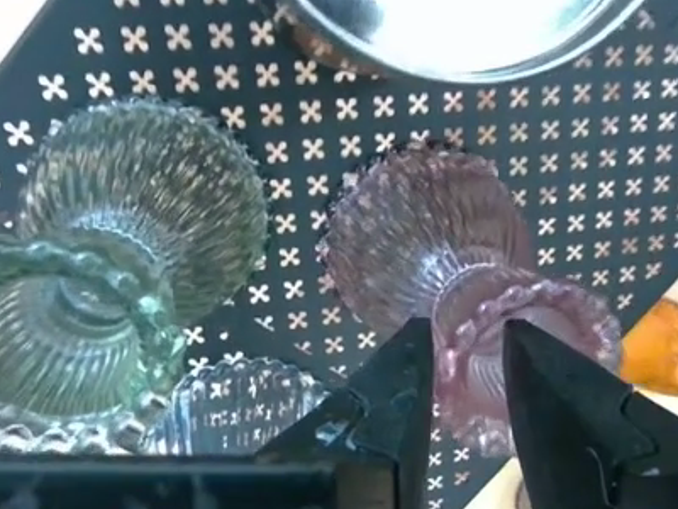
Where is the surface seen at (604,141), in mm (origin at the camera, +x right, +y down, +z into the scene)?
(92, -39, 180)

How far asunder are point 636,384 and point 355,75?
0.32 meters

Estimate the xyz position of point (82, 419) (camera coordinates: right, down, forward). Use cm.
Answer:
(-4.3, 2.8, 10.0)

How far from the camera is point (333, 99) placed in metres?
0.17

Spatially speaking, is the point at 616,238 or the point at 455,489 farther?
the point at 455,489

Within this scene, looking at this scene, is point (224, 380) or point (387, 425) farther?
point (224, 380)

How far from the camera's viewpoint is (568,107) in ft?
0.58

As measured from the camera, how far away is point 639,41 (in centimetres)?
17.2

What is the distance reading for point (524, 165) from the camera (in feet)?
0.59

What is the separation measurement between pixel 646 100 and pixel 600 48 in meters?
0.03

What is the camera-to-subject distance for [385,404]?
0.07m

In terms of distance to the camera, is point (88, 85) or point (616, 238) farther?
point (616, 238)

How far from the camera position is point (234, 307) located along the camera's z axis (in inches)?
7.36

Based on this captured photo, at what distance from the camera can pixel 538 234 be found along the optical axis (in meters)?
0.19

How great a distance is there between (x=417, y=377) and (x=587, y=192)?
13.8 cm

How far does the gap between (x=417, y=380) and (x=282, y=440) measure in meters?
0.02

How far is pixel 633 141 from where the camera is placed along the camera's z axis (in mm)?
181

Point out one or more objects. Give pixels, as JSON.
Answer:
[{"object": "pink holder", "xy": [443, 272]}]
